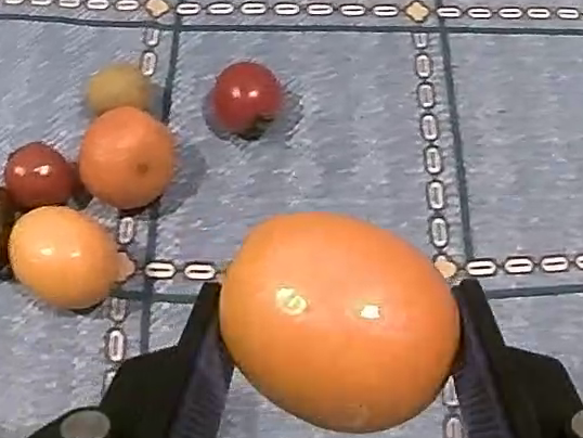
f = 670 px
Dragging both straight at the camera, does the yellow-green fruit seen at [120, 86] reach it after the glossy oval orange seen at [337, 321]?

yes

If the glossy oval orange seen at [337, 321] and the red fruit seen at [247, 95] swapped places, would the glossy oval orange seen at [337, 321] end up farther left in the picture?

yes

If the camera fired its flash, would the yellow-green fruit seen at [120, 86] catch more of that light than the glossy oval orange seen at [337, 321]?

no

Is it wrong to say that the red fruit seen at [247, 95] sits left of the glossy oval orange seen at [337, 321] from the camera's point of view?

no

